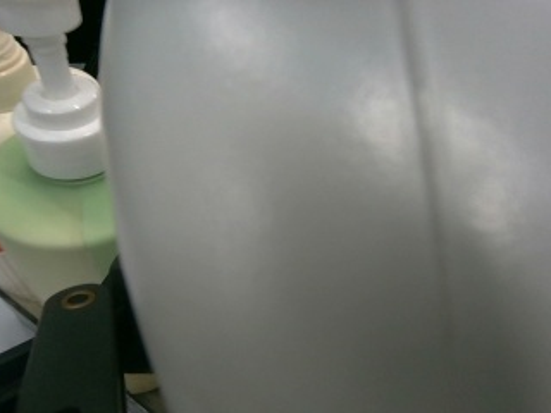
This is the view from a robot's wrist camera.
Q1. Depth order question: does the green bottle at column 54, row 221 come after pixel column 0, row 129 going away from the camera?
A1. no

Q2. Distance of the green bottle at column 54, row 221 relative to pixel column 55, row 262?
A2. 17 millimetres

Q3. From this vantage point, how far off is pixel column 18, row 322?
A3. 279 millimetres

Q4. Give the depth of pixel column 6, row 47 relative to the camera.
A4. 154 millimetres

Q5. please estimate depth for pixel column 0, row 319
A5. 279 millimetres

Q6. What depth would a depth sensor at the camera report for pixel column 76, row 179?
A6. 133 millimetres

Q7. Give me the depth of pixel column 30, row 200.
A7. 132 millimetres

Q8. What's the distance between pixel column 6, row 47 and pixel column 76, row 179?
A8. 77 millimetres

